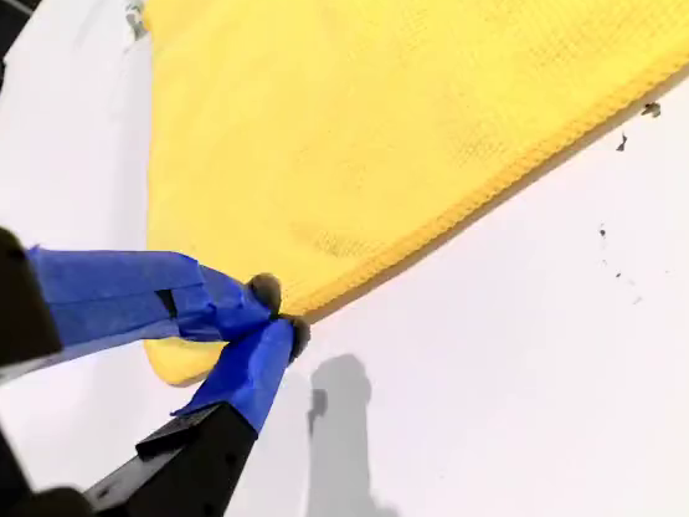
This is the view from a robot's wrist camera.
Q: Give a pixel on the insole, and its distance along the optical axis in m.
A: No insole in view, so I can't say.
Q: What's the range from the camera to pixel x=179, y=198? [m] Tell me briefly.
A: It's 0.244 m away.
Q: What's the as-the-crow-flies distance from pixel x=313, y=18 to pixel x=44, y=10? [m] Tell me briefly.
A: They're about 0.415 m apart.
